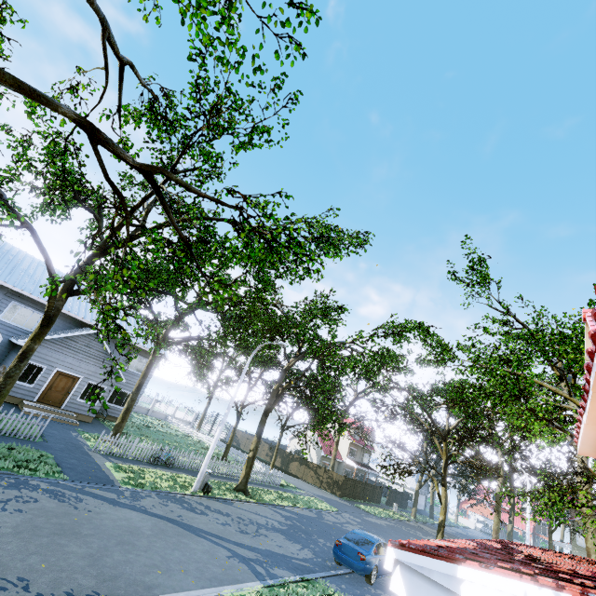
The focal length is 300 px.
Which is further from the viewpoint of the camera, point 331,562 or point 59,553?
point 331,562

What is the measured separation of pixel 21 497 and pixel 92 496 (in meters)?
2.33

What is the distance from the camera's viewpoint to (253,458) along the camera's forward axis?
1955 cm

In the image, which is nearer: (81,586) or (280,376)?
(81,586)

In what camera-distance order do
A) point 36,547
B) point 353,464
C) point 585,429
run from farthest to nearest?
point 353,464 > point 36,547 > point 585,429

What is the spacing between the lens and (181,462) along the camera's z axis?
20.0 metres

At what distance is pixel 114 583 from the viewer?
681 cm

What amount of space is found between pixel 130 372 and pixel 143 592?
71.9 ft

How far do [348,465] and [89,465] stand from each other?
39.1 meters

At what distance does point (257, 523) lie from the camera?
1448cm

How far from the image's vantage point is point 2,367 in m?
14.8

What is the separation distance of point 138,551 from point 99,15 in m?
13.6

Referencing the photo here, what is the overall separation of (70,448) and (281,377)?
1220cm

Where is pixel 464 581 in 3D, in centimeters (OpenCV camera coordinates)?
(124, 212, 223)

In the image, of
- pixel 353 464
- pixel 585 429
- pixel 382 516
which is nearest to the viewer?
pixel 585 429

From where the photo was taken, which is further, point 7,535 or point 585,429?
point 7,535

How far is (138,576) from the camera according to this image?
7340mm

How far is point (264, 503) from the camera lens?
61.4 ft

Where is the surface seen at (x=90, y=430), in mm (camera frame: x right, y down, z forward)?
(-13222, 8468, 19016)

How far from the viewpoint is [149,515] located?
1091 centimetres

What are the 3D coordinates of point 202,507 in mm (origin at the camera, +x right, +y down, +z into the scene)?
(-4452, 9751, 13898)

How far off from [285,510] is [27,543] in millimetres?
15311

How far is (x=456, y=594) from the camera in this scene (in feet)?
7.31
